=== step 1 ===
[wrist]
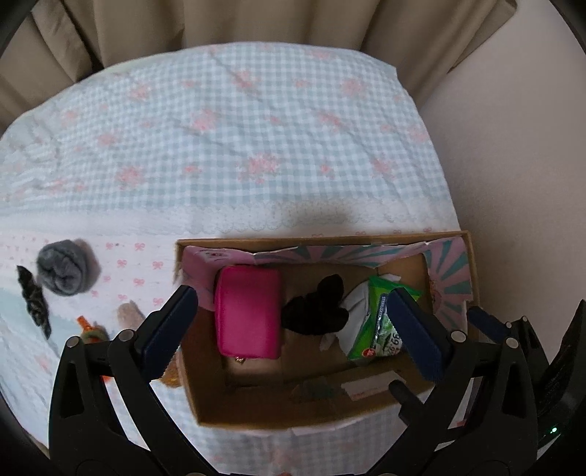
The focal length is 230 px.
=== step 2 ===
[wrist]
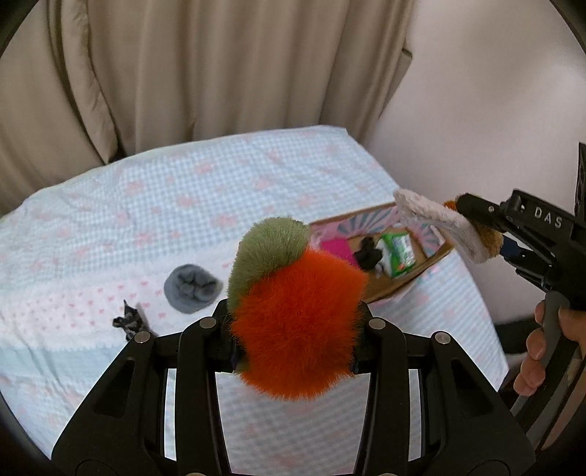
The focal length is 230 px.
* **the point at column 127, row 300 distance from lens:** 35.7 cm
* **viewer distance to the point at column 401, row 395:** 4.4 cm
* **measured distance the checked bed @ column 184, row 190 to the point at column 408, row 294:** 60.9 cm
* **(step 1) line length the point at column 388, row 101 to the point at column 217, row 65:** 33.0 cm
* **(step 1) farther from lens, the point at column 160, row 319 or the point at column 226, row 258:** The point at column 226, row 258
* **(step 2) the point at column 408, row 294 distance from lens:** 45.5 cm
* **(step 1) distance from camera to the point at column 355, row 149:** 32.4 cm
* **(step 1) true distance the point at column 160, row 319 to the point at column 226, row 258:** 13.5 cm
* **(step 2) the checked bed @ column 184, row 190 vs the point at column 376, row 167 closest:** The checked bed @ column 184, row 190
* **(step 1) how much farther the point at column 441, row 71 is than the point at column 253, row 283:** 19.0 cm
